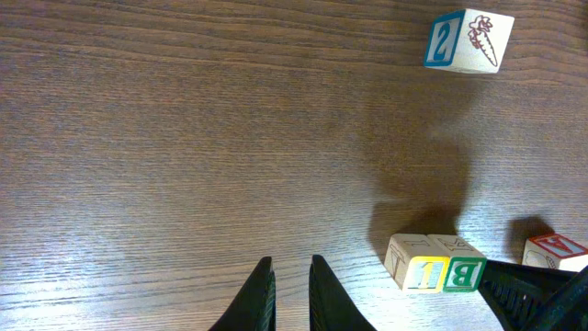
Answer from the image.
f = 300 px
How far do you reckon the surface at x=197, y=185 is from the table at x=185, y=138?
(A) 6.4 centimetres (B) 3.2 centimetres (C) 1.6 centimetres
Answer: B
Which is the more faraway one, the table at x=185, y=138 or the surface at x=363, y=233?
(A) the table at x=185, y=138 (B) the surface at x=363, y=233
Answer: B
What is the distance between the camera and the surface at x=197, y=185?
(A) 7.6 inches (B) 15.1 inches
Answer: A
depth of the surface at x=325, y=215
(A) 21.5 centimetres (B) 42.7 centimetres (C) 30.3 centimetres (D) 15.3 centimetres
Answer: A
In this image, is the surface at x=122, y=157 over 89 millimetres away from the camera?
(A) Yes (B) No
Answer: A
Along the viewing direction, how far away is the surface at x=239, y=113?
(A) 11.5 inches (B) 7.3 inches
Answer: B
